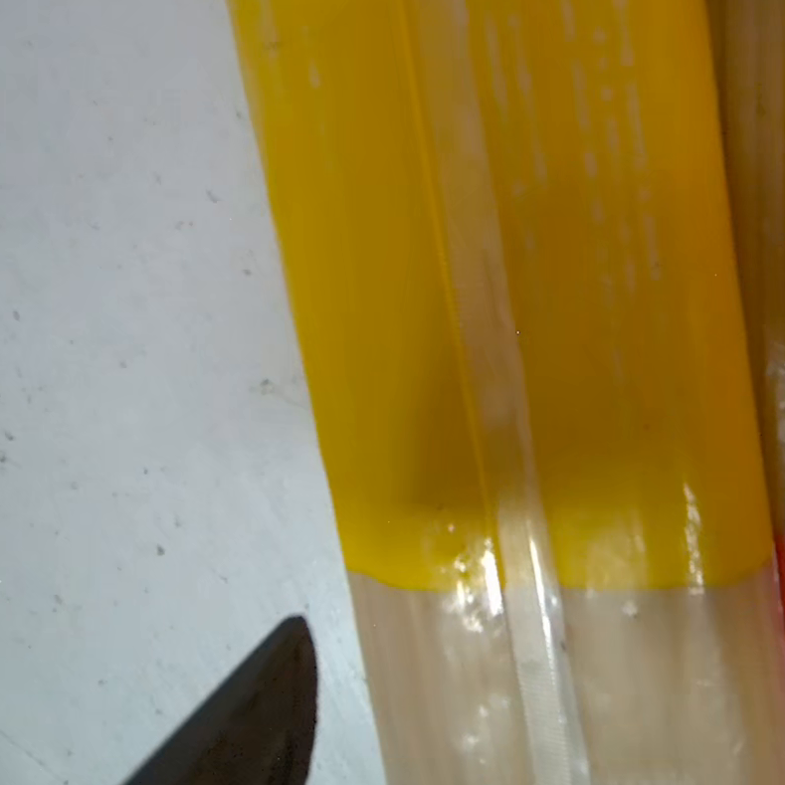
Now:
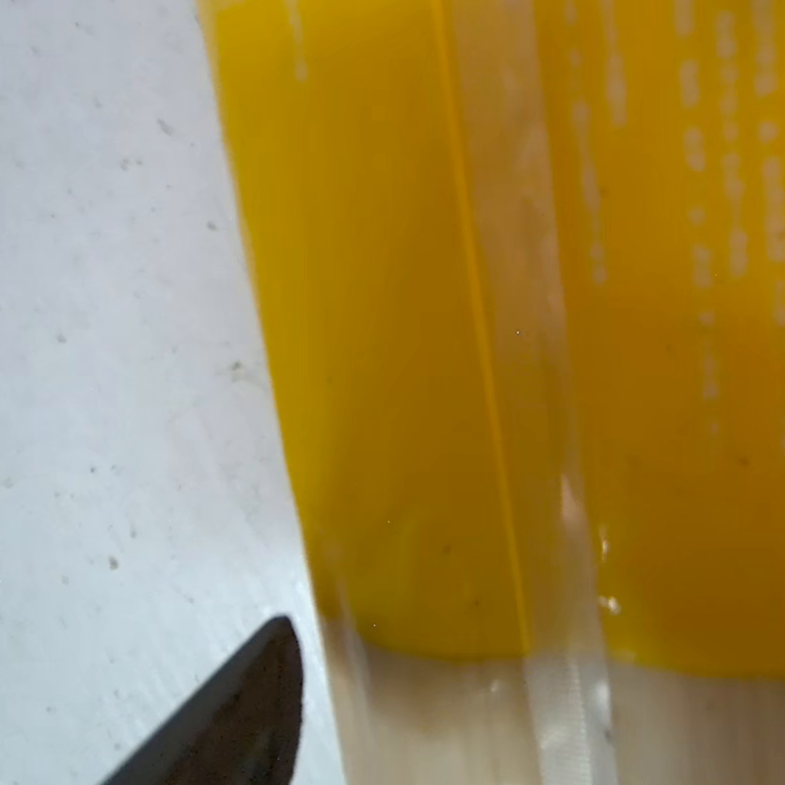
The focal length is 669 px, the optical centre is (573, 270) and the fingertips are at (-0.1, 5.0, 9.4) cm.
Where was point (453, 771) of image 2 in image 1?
[452, 682]
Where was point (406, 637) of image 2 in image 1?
[412, 577]
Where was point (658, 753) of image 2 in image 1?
[601, 657]
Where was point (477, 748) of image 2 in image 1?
[469, 662]
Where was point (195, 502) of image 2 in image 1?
[229, 496]
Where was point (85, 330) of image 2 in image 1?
[142, 357]
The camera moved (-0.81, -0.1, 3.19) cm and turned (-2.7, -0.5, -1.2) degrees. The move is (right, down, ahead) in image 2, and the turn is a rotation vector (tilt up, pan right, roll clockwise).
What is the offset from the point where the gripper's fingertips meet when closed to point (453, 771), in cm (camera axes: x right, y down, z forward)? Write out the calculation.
Same point in image 1: (452, 682)
Lens distortion: small
With the camera's turn undone = (452, 682) rotated by (2.7, 0.5, 1.2) degrees = (453, 637)
Parallax in y = 637 - 771 = -134 px
Pixels from centre = 637 - 270 = 367 px
Depth = (focal length * move down - pixels from centre * move ahead) / parallax = (669 * (-0.1) - 367 * 3.19) / (-134) = (-66.9 - 1170.73) / (-134) = -1237.63 / (-134) = 9.2 cm
Right of the camera ~ -1.6 cm
Down from the camera ~ 6.5 cm
From the fingertips = (right, down, depth) - fingertips = (-1.6, 6.5, 9.2) - (-0.1, 5.0, 9.4) = (-1.5, 1.5, -0.2) cm
Would closing now pinch that exact spot? maybe
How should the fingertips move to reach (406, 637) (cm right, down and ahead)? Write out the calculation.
Same point in image 1: (412, 577)
Lens distortion: small
With the camera's turn undone = (412, 577) rotated by (2.7, 0.5, 1.2) degrees = (415, 536)
Parallax in y = 536 - 637 = -101 px
Pixels from centre = 536 - 270 = 266 px
Depth = (focal length * move down - pixels from centre * move ahead) / parallax = (669 * (-0.1) - 266 * 3.19) / (-101) = (-66.9 - 848.54) / (-101) = -915.44 / (-101) = 9.1 cm
Right of the camera ~ -2.3 cm
Down from the camera ~ 4.7 cm
From the fingertips = (right, down, depth) - fingertips = (-2.3, 4.7, 9.1) - (-0.1, 5.0, 9.4) = (-2.2, -0.3, -0.3) cm
Would closing now pinch that exact spot? maybe
